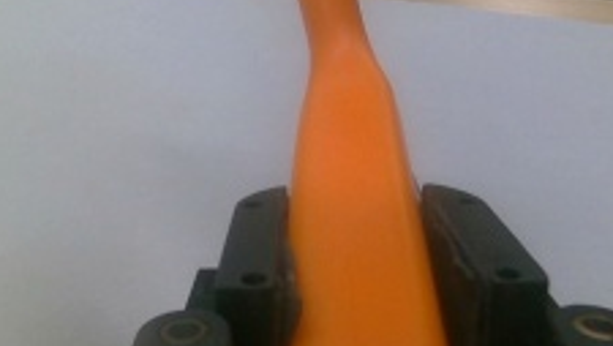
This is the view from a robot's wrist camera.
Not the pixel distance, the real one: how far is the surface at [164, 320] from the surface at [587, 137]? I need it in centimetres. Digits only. 21.3
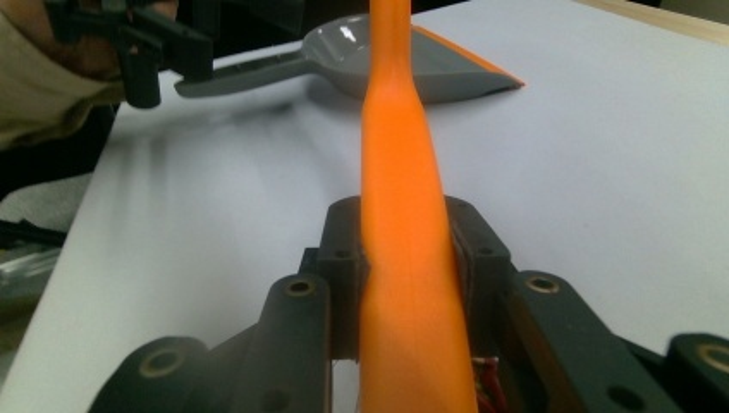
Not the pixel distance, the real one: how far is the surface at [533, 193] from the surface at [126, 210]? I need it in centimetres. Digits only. 24.7
